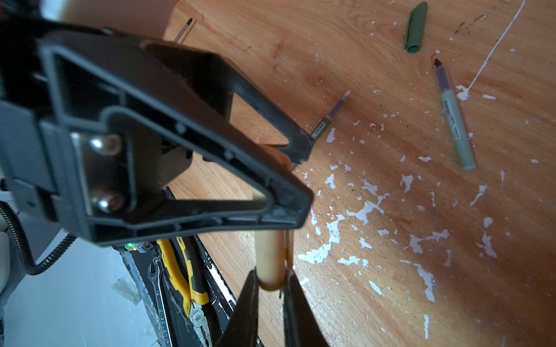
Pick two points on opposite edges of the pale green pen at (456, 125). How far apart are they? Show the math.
True size ≈ 12.2 cm
Opposite edges: (437, 59), (470, 170)
Size in pixels = √((470 − 437)² + (170 − 59)²) = 116 px
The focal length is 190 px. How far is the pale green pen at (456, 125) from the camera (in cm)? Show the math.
Depth = focal length × true size / size in pixels = 190 × 12.2 / 116 = 20.0 cm
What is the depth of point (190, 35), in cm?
41.4
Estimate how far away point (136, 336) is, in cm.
29.9
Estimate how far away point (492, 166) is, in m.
0.190
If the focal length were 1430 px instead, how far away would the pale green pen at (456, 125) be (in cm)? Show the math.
Depth = focal length × true size / size in pixels = 1430 × 12.2 / 116 = 150.4 cm
